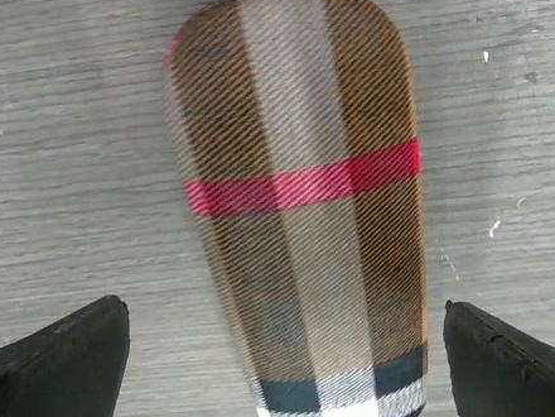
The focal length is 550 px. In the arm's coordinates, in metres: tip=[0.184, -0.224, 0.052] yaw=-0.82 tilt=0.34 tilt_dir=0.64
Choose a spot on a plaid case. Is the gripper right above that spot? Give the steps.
Plaid case: at (292, 113)
Spot straight below the gripper: (284, 310)
Offset right in the image ≈ 0.002 m
Offset up in the image ≈ 0.055 m
Image right, in the arm's axes = (cos(yaw), sin(yaw)) = (cos(-0.82), sin(-0.82)) = (0.682, -0.731)
Image up, in the arm's axes = (-sin(yaw), cos(yaw)) = (0.731, 0.682)
Move = offset right × image right + offset up × image up = 0.002 × (0.682, -0.731) + 0.055 × (0.731, 0.682) = (0.042, 0.036) m
Goal = tip + move = (0.184, -0.224) + (0.042, 0.036) = (0.226, -0.188) m
Length of the move = √(0.042² + 0.036²) = 0.055 m
Lined up (within 0.02 m)? 0.055 ≥ 0.02, so no
